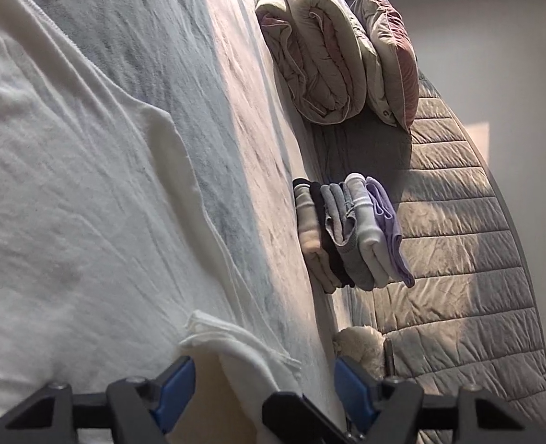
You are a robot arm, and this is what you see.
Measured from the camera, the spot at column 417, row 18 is 196.1 centimetres away.
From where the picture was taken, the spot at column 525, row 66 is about 151.8 centimetres away.
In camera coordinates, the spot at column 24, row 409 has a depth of 6.6 centimetres.
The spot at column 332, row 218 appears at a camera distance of 63.2 centimetres.
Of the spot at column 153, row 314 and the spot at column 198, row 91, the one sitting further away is the spot at column 198, row 91.
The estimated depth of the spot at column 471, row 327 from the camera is 91.4 centimetres.
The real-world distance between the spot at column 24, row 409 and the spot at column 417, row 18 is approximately 257.8 centimetres.
